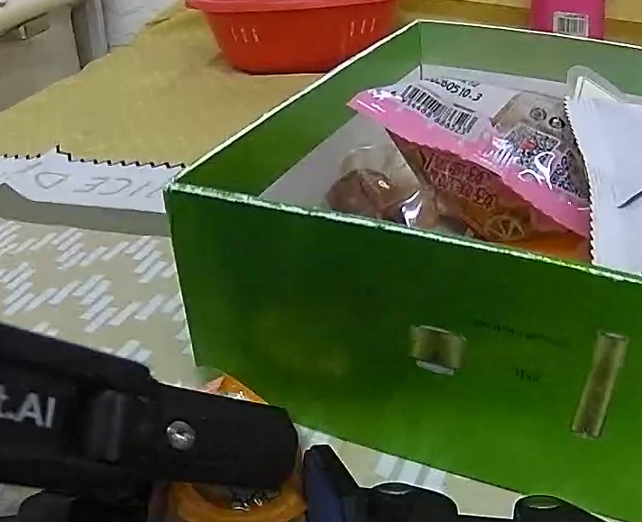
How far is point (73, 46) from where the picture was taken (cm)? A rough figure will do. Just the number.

70

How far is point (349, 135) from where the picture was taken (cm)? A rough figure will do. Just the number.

26

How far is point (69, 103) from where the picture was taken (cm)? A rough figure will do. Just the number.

48

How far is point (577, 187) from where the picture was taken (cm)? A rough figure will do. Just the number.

17

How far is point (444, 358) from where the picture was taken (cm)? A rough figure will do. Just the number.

15

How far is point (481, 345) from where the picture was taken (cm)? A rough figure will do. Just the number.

14

